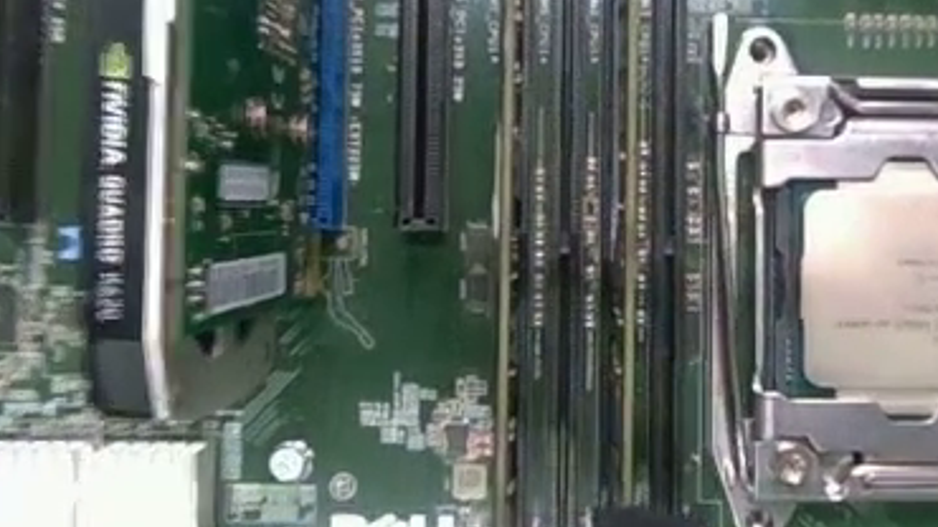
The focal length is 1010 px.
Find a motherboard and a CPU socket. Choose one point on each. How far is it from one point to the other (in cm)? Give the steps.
Motherboard: at (452, 54), depth ≈ 20.2 cm
CPU socket: at (903, 348), depth ≈ 19.5 cm
Difference in the image plane ≈ 10.6 cm
Depth difference = 20.2 - 19.5 = 0.7 cm
Total distance = √(difference in the image plane² + depth difference²) = √(10.6² + 0.7²) = 10.6 cm
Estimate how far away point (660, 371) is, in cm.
19.9
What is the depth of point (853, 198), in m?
0.197
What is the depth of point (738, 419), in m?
0.198
